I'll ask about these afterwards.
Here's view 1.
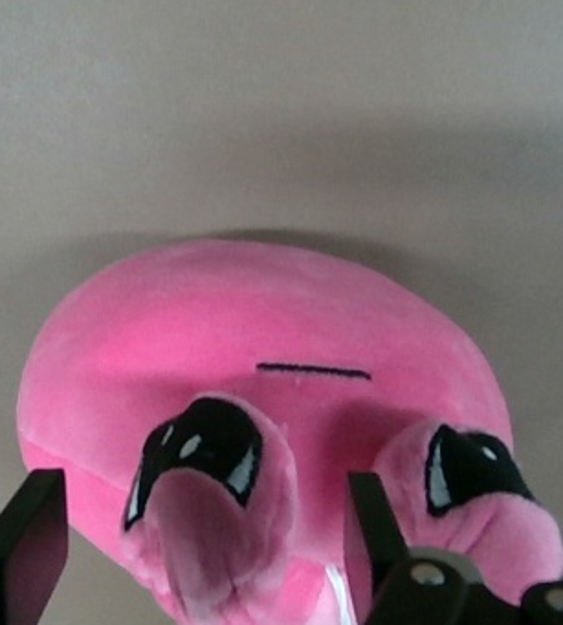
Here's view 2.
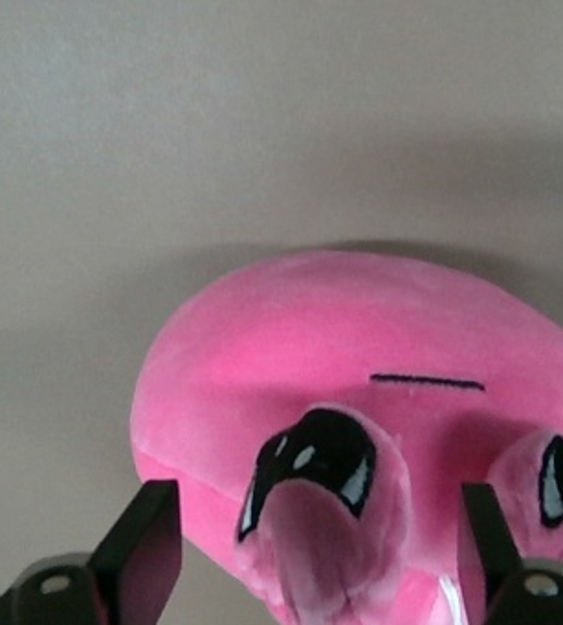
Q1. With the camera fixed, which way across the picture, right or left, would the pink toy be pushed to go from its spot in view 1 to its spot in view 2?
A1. Right

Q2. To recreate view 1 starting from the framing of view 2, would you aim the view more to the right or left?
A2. Right

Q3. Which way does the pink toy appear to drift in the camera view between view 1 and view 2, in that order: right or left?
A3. Right

